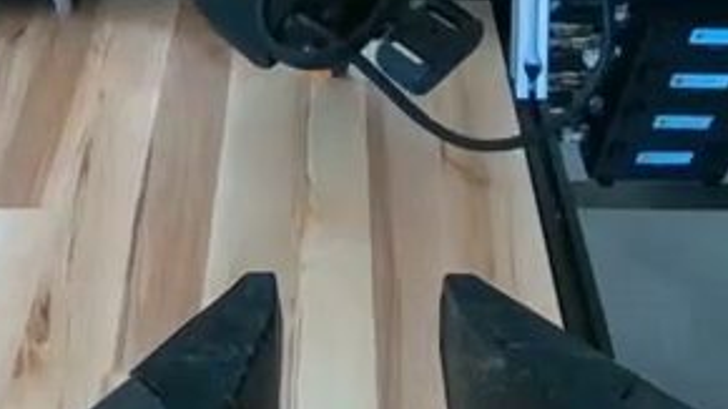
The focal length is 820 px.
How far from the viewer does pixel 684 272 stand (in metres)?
1.478

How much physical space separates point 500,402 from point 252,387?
26 mm

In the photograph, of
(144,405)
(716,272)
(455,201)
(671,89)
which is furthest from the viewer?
(716,272)

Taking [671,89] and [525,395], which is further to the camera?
[671,89]

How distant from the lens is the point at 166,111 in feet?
1.653

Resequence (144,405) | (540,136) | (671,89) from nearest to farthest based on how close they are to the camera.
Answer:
(144,405) < (540,136) < (671,89)

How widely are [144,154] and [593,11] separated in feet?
1.138

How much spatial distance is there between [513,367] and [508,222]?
1.266 ft

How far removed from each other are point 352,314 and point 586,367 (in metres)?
0.341

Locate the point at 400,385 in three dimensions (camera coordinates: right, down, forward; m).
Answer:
(0.016, 0.085, 0.392)

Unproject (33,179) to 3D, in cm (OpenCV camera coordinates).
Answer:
(-19.4, -1.5, 46.2)

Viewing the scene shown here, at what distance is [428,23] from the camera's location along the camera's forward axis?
0.445m

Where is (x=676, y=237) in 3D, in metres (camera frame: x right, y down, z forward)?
(0.562, 0.057, 1.527)

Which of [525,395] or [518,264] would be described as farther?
[518,264]

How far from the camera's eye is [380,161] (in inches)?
19.13

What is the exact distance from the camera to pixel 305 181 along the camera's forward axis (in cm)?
47.2

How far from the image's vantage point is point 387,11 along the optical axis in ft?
1.421

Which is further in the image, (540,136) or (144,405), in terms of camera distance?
(540,136)

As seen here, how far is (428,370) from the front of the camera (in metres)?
0.399

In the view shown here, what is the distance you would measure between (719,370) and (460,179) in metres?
1.048

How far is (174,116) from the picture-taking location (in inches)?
19.72

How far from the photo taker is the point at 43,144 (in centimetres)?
48.0

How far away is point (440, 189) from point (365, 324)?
10.2cm
